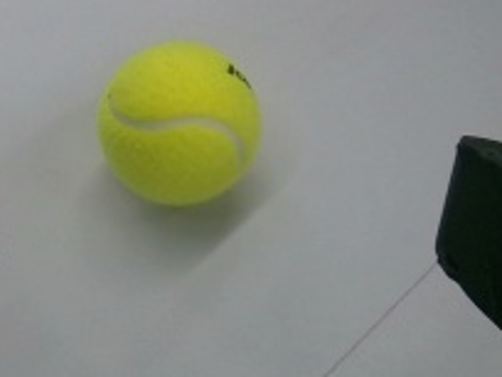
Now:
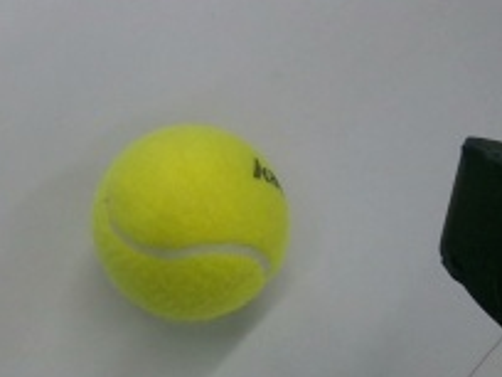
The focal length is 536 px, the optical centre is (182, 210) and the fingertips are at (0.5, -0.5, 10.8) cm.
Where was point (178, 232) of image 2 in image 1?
[165, 108]
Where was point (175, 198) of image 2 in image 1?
[163, 82]
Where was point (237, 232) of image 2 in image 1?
[213, 109]
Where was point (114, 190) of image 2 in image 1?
[115, 86]
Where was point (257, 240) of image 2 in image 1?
[230, 118]
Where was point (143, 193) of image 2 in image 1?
[139, 82]
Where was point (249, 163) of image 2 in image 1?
[225, 65]
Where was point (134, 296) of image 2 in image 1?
[130, 175]
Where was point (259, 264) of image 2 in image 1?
[233, 142]
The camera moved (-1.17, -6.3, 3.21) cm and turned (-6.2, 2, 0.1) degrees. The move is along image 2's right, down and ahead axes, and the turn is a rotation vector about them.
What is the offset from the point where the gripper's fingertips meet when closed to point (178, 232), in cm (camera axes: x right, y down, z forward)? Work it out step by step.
Match in image 1: (165, 108)
Lens distortion: small
With the camera's turn undone = (165, 108) rotated by (6.2, -2, -0.1) degrees = (145, 46)
Parallax in y = 46 - 232 = -186 px
Pixels from centre = 46 - 210 = -164 px
Depth = (focal length * move down - pixels from centre * move ahead) / parallax = (536 * (-6.3) - (-164) * 3.21) / (-186) = (-3376.8 - (-526.44)) / (-186) = -2850.36 / (-186) = 15.3 cm
Right of the camera = (x - centre x) * depth / focal length = (178 - 182) * 15.3 / 536 = -0.1 cm
Down from the camera = (y - centre y) * depth / focal length = (232 - 210) * 15.3 / 536 = 0.6 cm
From the fingertips = (right, down, depth) - fingertips = (-0.1, 0.6, 15.3) - (0.5, -0.5, 10.8) = (-0.6, 1.1, 4.5) cm
Between the fingers? no
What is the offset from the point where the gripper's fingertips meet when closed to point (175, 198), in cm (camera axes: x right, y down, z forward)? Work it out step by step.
Match in image 1: (163, 82)
Lens distortion: small
With the camera's turn undone = (163, 82) rotated by (6.2, -2, -0.1) degrees = (143, 19)
Parallax in y = 19 - 198 = -179 px
Pixels from centre = 19 - 210 = -191 px
Depth = (focal length * move down - pixels from centre * move ahead) / parallax = (536 * (-6.3) - (-191) * 3.21) / (-179) = (-3376.8 - (-613.11)) / (-179) = -2763.69 / (-179) = 15.4 cm
Right of the camera = (x - centre x) * depth / focal length = (175 - 182) * 15.4 / 536 = -0.2 cm
Down from the camera = (y - centre y) * depth / focal length = (198 - 210) * 15.4 / 536 = -0.3 cm
From the fingertips = (right, down, depth) - fingertips = (-0.2, -0.3, 15.4) - (0.5, -0.5, 10.8) = (-0.7, 0.2, 4.6) cm
Between the fingers? no
